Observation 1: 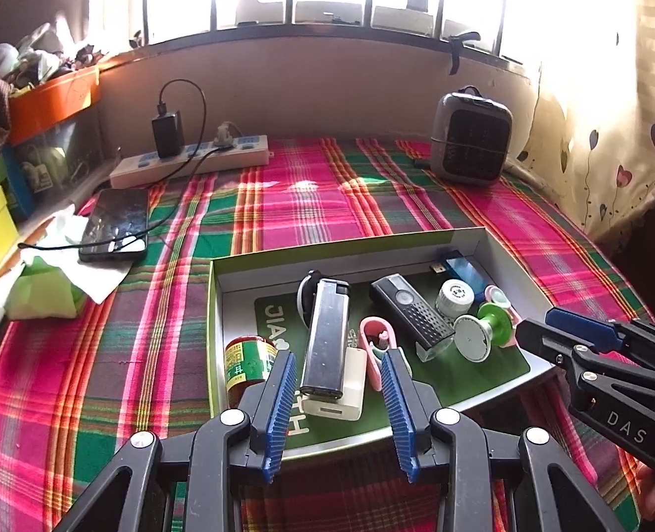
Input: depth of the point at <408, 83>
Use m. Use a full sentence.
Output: Along the camera's viewing axis, the point at <408, 83> is 0.487 m out.
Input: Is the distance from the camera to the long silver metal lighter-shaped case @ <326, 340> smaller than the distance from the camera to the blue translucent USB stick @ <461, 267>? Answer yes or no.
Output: yes
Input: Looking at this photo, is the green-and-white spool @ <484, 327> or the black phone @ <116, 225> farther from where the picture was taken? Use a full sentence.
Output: Between the green-and-white spool @ <484, 327> and the black phone @ <116, 225>, the greater distance from the camera belongs to the black phone.
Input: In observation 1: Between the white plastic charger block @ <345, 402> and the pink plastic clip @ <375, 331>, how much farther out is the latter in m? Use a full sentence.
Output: The range offset of the pink plastic clip @ <375, 331> beyond the white plastic charger block @ <345, 402> is 0.047 m.
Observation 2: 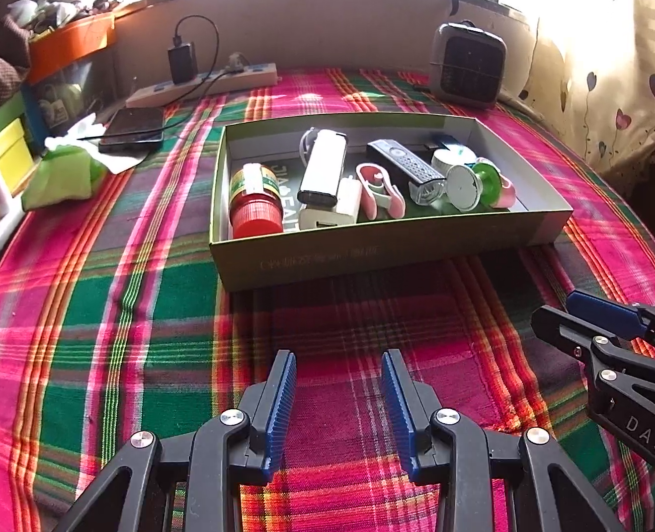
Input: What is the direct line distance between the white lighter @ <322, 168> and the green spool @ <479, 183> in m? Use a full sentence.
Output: The white lighter @ <322, 168> and the green spool @ <479, 183> are 0.105 m apart.
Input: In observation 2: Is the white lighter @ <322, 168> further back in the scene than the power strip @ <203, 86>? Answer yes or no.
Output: no
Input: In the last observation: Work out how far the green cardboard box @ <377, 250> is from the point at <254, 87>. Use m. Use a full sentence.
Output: Going straight from the green cardboard box @ <377, 250> to the point at <254, 87> covers 0.394 m.
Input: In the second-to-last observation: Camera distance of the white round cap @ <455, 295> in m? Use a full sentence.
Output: The white round cap @ <455, 295> appears at a camera distance of 0.212 m.
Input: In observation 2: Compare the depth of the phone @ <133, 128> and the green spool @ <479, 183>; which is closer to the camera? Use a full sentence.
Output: Measured from the camera, the closer of the phone @ <133, 128> and the green spool @ <479, 183> is the green spool.
